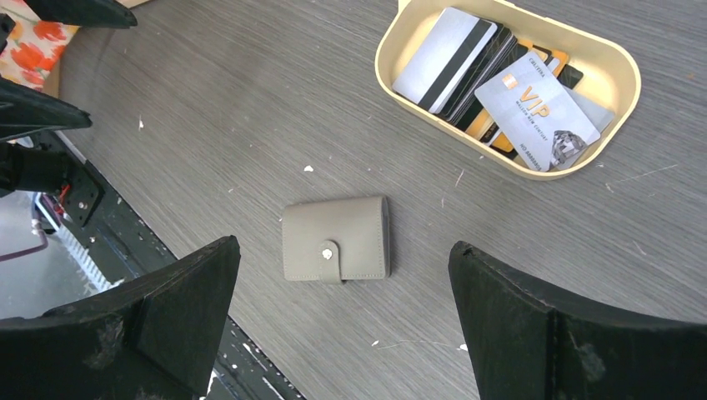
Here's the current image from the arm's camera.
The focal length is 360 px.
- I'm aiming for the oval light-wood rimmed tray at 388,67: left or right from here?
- Hmm, right.
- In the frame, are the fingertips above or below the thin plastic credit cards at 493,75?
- In the frame, the fingertips are below the thin plastic credit cards at 493,75.
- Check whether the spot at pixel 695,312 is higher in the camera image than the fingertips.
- No.
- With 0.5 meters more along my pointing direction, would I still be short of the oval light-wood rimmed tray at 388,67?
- no
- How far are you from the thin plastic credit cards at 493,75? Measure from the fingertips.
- The fingertips are 0.228 meters from the thin plastic credit cards at 493,75.
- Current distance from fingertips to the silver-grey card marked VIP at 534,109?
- My estimate: 0.217 meters.
